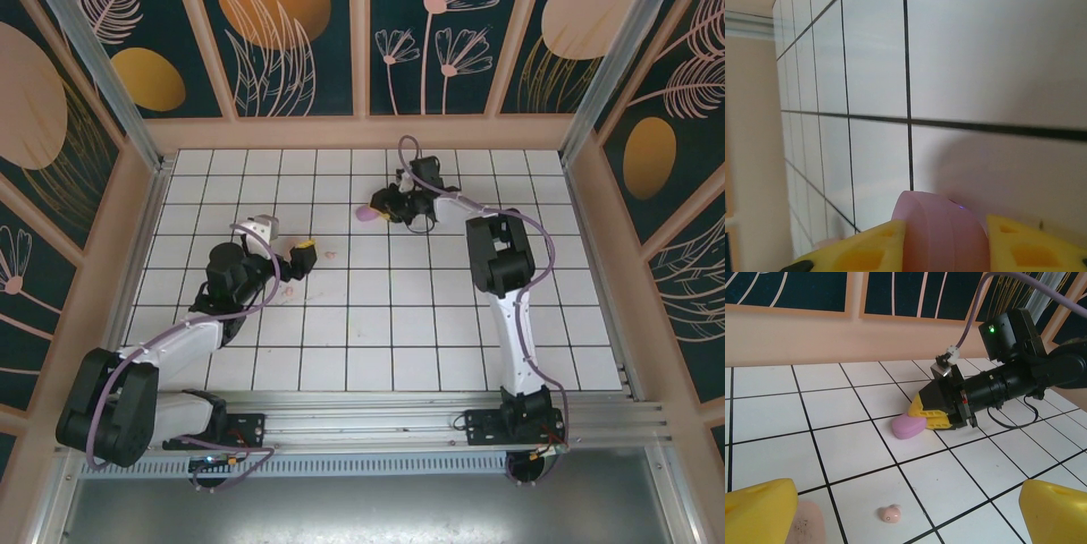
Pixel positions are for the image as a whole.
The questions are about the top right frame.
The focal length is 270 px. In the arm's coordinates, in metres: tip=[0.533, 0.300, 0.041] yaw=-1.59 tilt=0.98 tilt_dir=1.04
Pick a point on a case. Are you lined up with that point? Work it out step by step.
Case: at (939, 229)
Going straight down, the gripper lands at: (946, 232)
Gap right in the picture ≈ 0.005 m, after correcting for the viewing angle (in raw pixels, the point is left of the landing spot)
Gap up in the picture ≈ 0.004 m
Picture right, in the arm's axes = (cos(yaw), sin(yaw)) = (cos(-1.59), sin(-1.59)) = (-0.019, -1.000)
Picture up, in the arm's axes = (-sin(yaw), cos(yaw)) = (1.000, -0.019)
Move = gap right × picture right + gap up × picture up = 0.005 × (-0.019, -1.000) + 0.004 × (1.000, -0.019) = (0.004, -0.005) m
Target = tip + move = (0.533, 0.300) + (0.004, -0.005) = (0.537, 0.295) m
Distance to move = √(0.004² + (-0.005)²) = 0.006 m
Lined up (within 0.02 m)? 0.006 < 0.02, so yes
